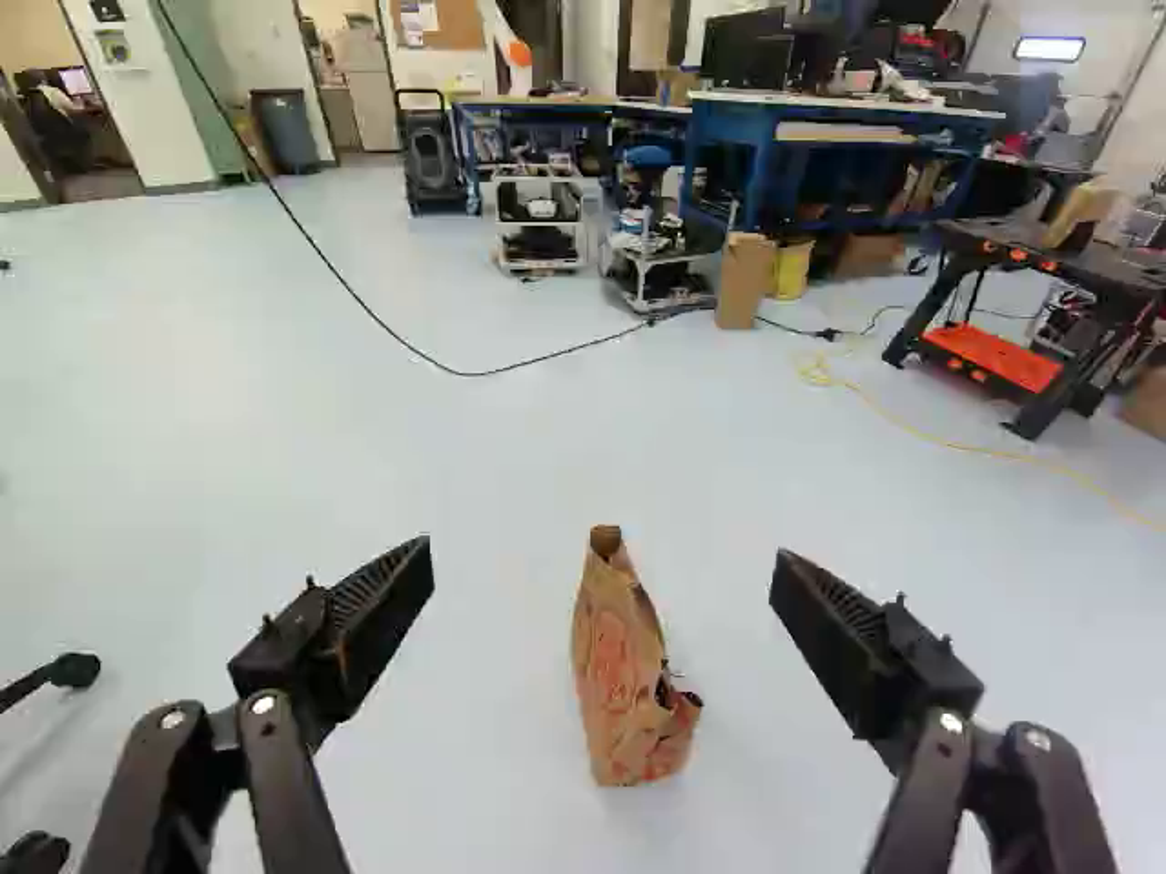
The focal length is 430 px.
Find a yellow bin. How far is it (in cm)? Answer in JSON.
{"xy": [793, 272], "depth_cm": 263.6}
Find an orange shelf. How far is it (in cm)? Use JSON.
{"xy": [995, 357], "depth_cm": 188.4}
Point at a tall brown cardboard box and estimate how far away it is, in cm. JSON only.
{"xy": [744, 283], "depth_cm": 223.3}
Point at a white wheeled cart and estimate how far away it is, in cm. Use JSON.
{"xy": [542, 223], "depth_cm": 261.9}
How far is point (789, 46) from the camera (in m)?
1.980
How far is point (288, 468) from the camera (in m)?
1.442
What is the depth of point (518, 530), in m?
1.278
